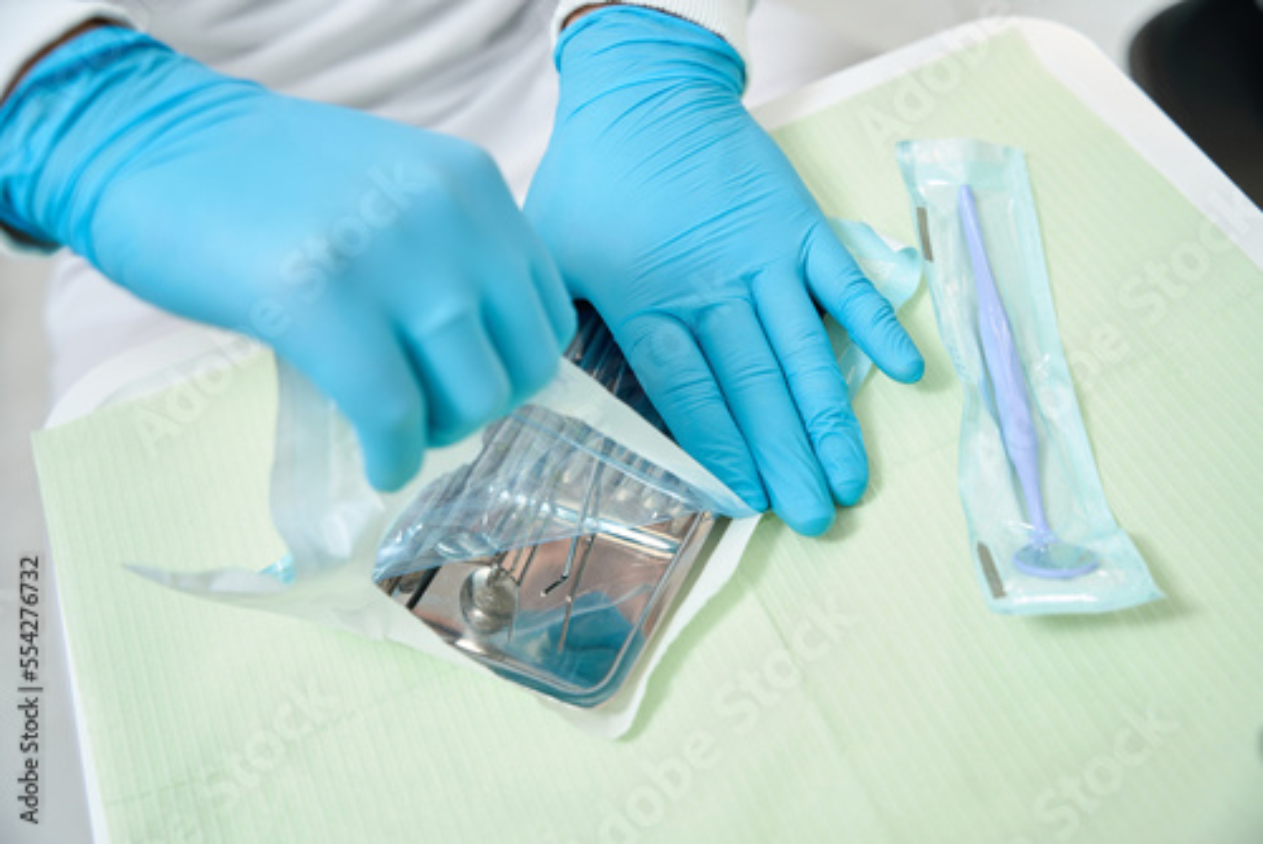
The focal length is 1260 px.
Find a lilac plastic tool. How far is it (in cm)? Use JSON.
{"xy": [1014, 413], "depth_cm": 45.8}
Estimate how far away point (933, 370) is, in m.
0.484
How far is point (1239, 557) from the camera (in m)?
0.430
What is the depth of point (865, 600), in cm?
44.0
